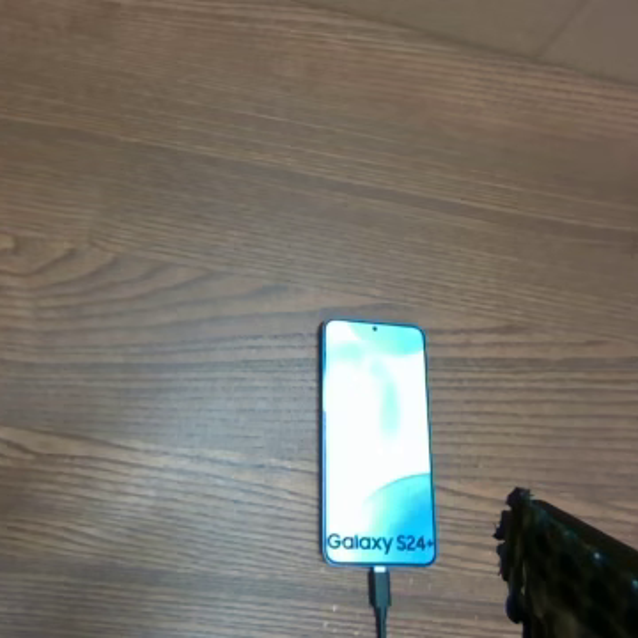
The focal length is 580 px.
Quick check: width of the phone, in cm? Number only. 7.3
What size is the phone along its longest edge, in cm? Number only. 15.6
